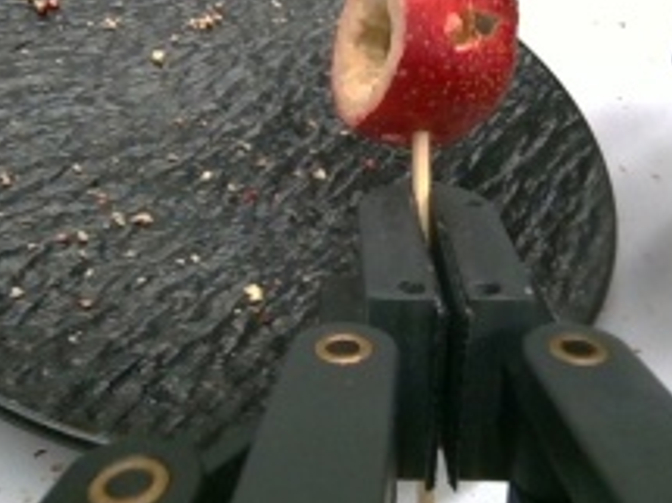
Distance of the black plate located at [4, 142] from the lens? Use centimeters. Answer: approximately 17.2 centimeters
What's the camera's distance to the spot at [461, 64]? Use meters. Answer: approximately 0.088 meters
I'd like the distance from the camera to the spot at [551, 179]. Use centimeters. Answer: approximately 20.1 centimeters
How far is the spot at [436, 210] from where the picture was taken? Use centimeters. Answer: approximately 9.8 centimeters
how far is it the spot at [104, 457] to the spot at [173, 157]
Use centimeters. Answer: approximately 13.4 centimeters
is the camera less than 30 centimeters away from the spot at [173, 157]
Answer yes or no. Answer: yes
